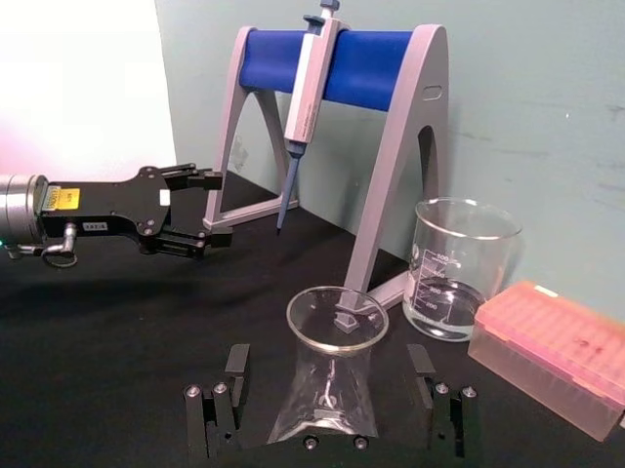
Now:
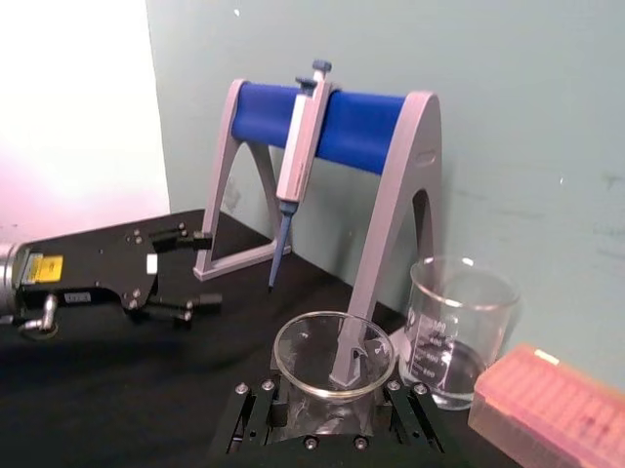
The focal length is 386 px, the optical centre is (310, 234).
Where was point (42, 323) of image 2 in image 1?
[63, 247]
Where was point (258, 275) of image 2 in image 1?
[265, 226]
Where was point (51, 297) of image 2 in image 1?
[70, 225]
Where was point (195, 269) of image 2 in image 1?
[205, 220]
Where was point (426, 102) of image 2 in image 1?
[433, 34]
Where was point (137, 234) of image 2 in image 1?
[149, 171]
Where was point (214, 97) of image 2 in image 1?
[220, 52]
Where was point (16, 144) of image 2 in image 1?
[23, 103]
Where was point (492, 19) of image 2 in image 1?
out of view
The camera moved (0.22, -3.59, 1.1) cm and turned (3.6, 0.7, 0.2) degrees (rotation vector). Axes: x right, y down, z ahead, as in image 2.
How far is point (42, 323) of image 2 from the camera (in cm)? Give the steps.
Same point in image 1: (63, 247)
Lens distortion: small
Without the rotation = (63, 247) rotated by (-3.6, -0.7, -0.2) degrees = (55, 272)
Parallax in y = 272 - 323 = -51 px
Pixels from centre = 272 - 234 = 38 px
Depth = (focal length * move down - pixels from centre * move ahead) / parallax = (386 * (-3.59) - 38 * 1.1) / (-51) = (-1385.74 - 41.8) / (-51) = -1427.54 / (-51) = 28.0 cm
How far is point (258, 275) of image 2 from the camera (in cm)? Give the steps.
Same point in image 1: (265, 226)
Lens distortion: small
Without the rotation = (265, 226) rotated by (-3.6, -0.7, -0.2) degrees = (260, 250)
Parallax in y = 250 - 275 = -25 px
Pixels from centre = 250 - 234 = 16 px
Depth = (focal length * move down - pixels from centre * move ahead) / parallax = (386 * (-3.59) - 16 * 1.1) / (-25) = (-1385.74 - 17.6) / (-25) = -1403.34 / (-25) = 56.1 cm
